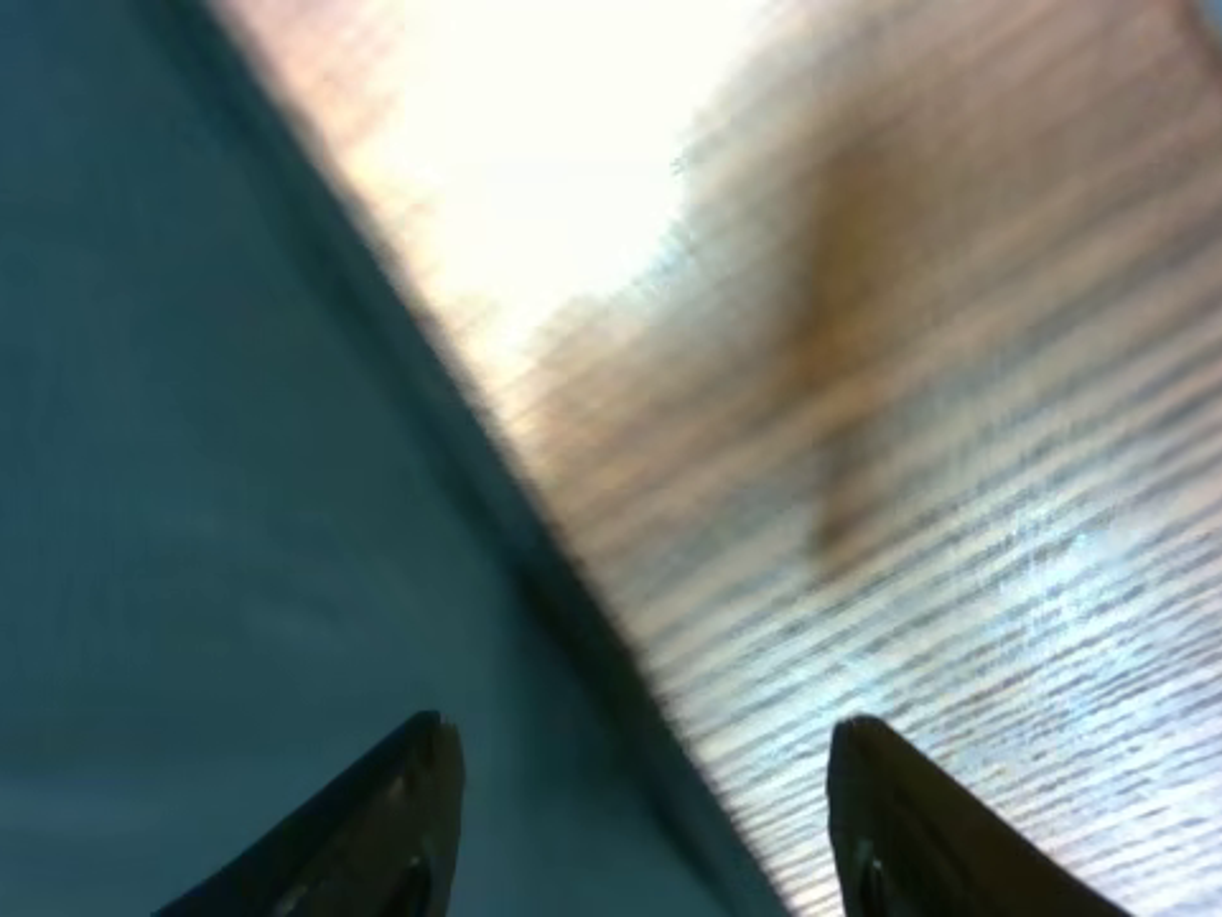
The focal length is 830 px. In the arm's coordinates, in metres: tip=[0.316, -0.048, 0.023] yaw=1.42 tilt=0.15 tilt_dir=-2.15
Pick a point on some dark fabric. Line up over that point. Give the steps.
Dark fabric: at (176, 574)
Spot straight below the gripper: (668, 621)
Gap right in the image ≈ -0.080 m
Gap up in the image ≈ 0.002 m
Image right, in the arm's axes = (cos(yaw), sin(yaw)) = (cos(1.42), sin(1.42)) = (0.150, 0.989)
Image up, in the arm's axes = (-sin(yaw), cos(yaw)) = (-0.989, 0.150)
Move = gap right · image right + gap up · image up = -0.080 · (0.150, 0.989) + 0.002 · (-0.989, 0.150) = (-0.014, -0.079) m
Goal = tip + move = (0.316, -0.048) + (-0.014, -0.079) = (0.302, -0.127) m
Distance to move = √((-0.014)² + (-0.079)²) = 0.080 m
Lined up to begin with (within 0.02 m)? 0.080 ≥ 0.02, so no
